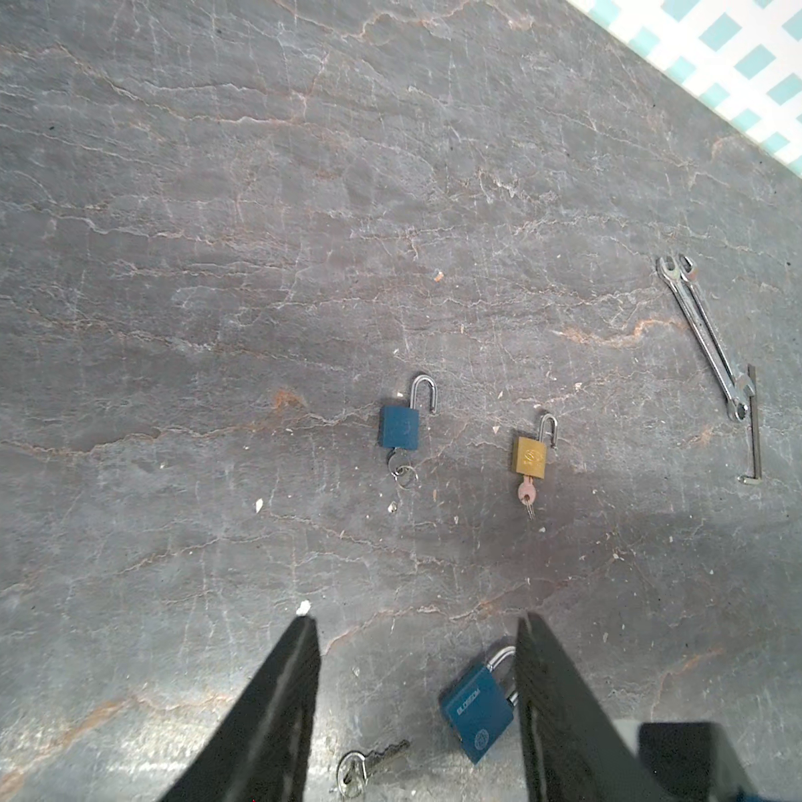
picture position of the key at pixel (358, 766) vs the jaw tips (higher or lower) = lower
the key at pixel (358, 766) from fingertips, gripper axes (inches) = left by 1.1, down by 7.8 and forward by 2.8
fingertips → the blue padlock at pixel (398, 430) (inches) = 7.5
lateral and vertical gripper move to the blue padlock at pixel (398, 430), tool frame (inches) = left by 0.2 and down by 2.4
